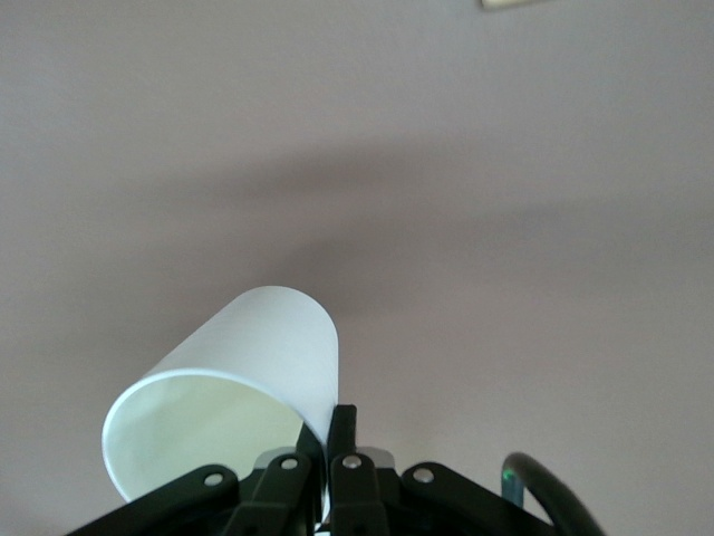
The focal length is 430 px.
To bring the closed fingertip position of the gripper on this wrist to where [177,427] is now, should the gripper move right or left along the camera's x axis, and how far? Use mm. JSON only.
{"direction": "left", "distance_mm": 58}

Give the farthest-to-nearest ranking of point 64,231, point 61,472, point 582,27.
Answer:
1. point 61,472
2. point 64,231
3. point 582,27

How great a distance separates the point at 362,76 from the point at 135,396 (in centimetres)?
24.5

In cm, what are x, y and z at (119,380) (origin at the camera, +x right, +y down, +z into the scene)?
(-24.0, 11.0, 42.8)

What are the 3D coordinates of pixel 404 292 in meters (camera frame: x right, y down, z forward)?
(0.037, 0.019, 0.361)

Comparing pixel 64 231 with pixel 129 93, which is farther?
pixel 64 231

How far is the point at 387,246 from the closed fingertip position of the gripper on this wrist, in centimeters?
20.0

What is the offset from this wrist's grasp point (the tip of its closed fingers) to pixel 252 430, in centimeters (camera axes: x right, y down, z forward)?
(-3.5, 0.8, 1.9)

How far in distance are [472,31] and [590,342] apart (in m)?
0.265

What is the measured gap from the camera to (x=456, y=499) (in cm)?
9.9

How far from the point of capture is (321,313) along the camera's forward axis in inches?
7.61

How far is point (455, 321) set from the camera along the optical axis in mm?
369

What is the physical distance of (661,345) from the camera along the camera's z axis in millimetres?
363

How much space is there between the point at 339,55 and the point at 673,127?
0.233 meters

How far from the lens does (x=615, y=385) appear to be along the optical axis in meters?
0.383

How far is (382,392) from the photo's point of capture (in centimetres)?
40.7

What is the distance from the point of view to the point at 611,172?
1.011 feet

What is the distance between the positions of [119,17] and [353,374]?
0.331m

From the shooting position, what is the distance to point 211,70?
302 millimetres

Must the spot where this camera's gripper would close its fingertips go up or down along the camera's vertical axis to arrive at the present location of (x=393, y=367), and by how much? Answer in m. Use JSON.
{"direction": "down", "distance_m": 0.030}

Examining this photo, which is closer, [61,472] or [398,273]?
[398,273]

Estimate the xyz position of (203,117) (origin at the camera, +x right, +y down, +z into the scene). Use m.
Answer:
(-0.115, -0.112, 0.316)

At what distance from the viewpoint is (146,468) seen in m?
0.147

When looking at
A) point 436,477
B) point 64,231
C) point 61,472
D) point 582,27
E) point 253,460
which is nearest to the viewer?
point 436,477

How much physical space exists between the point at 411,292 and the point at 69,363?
13.60 inches

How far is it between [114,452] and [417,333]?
271mm
